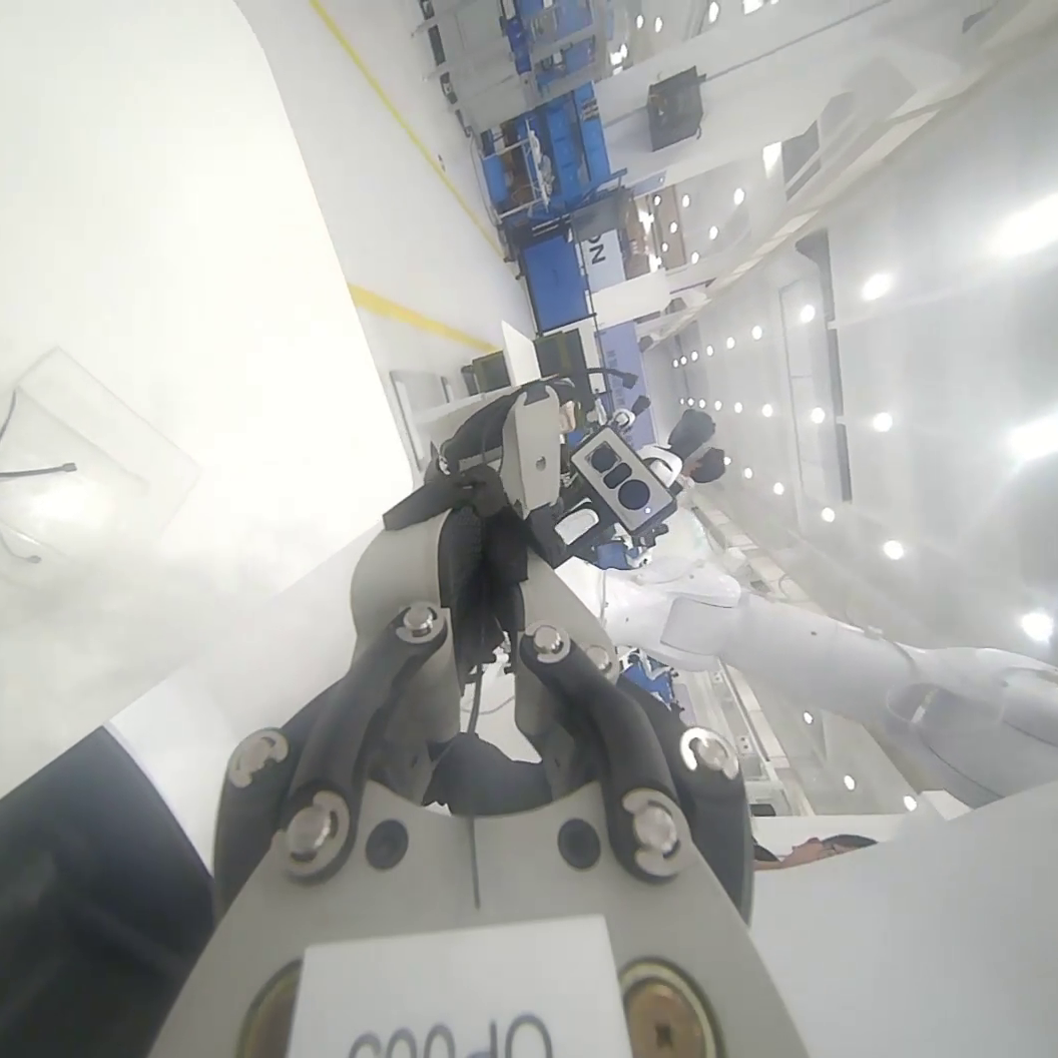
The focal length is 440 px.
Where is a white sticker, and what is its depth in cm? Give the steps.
Location: (530, 990)
Opposite edges: (301, 986), (618, 986)
Apparent size = 618 − 301 = 317 px
True size ≈ 3.4 cm
Distance from the camera = focal length × true size / apparent size = 440 × 3.4 / 317 = 4.7 cm
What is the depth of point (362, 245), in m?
2.116
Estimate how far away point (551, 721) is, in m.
0.089
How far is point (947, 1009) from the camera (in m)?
0.195
